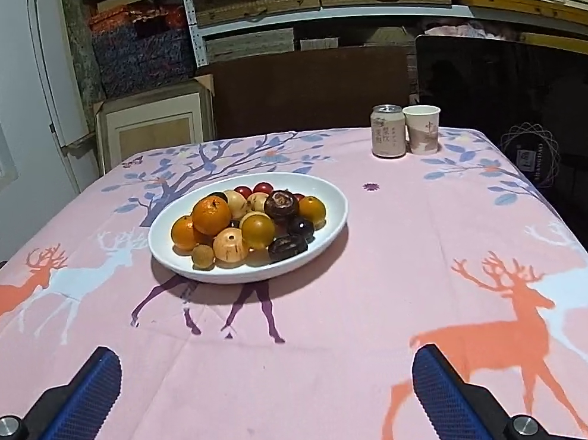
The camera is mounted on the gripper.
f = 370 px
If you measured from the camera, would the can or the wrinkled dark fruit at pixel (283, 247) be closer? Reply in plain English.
Between the wrinkled dark fruit at pixel (283, 247) and the can, the nearer to the camera turns out to be the wrinkled dark fruit.
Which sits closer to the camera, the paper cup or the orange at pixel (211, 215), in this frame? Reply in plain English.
Comparing how far the paper cup and the orange at pixel (211, 215) are from the camera, the nearer is the orange.
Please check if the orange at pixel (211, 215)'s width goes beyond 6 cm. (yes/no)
No
